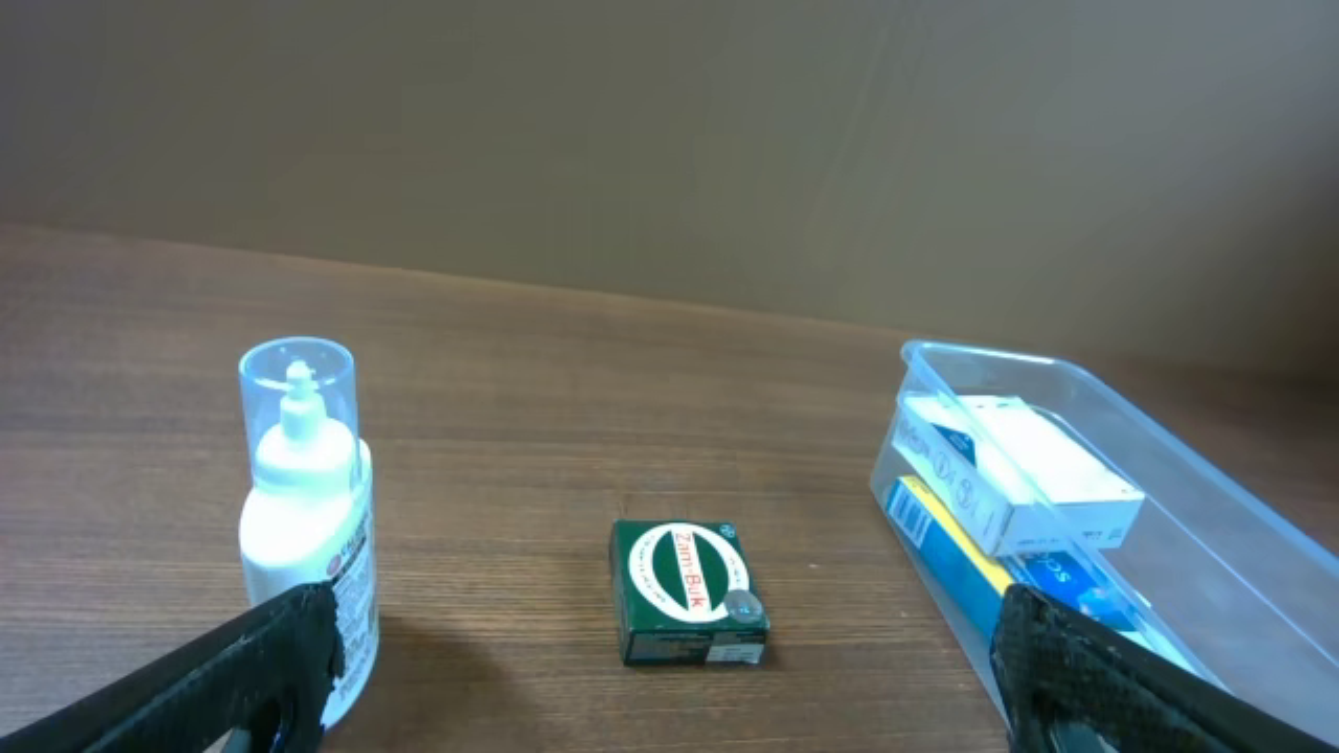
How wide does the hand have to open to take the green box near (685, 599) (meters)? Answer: 0.062 meters
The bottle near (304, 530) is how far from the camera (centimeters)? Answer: 19.4 centimeters
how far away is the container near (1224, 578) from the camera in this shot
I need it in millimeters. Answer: 324 millimeters
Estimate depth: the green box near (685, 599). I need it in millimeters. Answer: 292 millimeters
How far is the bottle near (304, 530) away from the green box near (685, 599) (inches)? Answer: 6.2 inches
